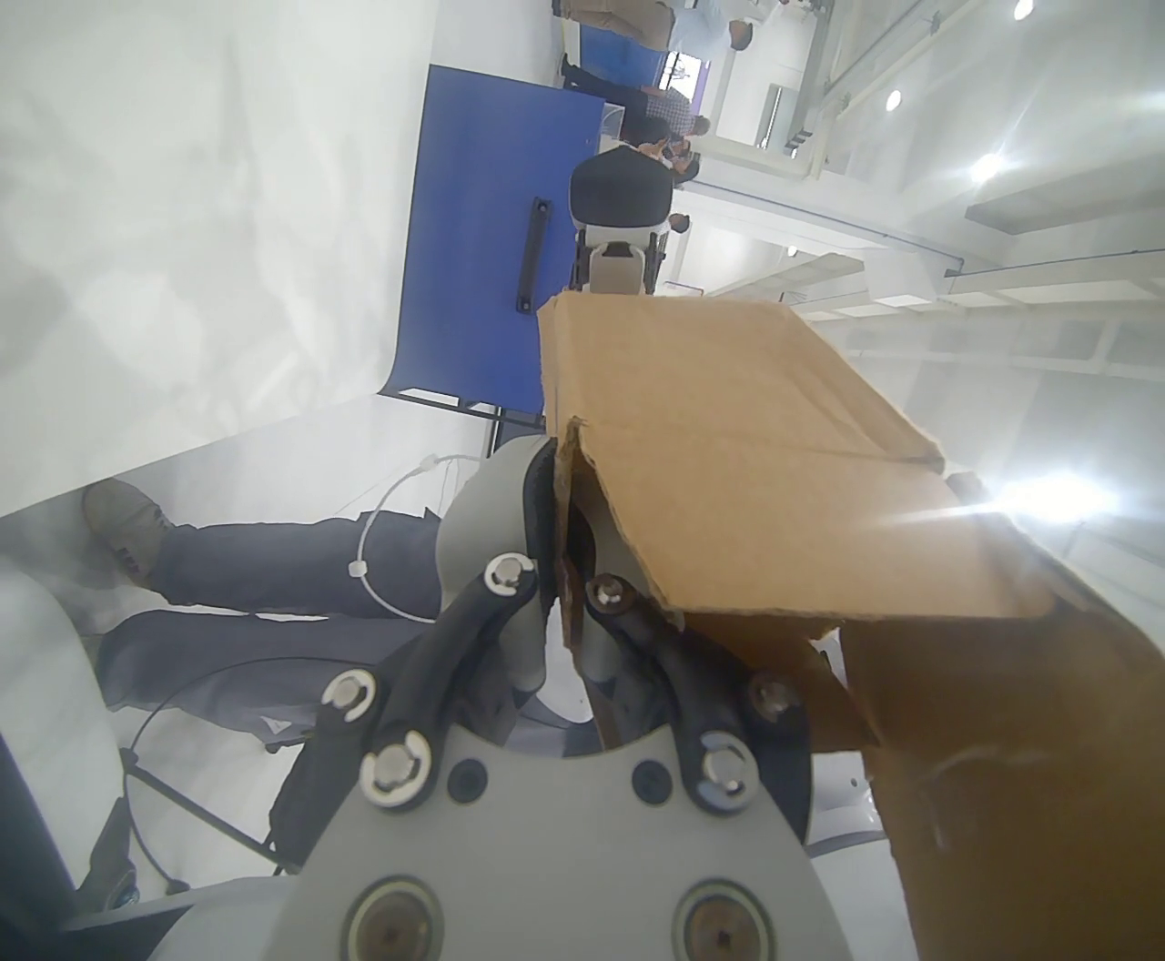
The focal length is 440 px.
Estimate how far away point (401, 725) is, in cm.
6.6
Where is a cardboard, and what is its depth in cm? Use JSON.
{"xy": [778, 505], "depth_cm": 9.5}
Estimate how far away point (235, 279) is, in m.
0.264
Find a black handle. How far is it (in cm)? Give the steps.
Position in the image: (540, 215)
Edges: (522, 313), (543, 198)
Size in the image = √((543 − 522)² + (313 − 198)²) = 117 px
Physical size ≈ 14.1 cm
Depth = focal length × physical size / size in the image = 440 × 14.1 / 117 = 53.0 cm
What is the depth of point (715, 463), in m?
0.103
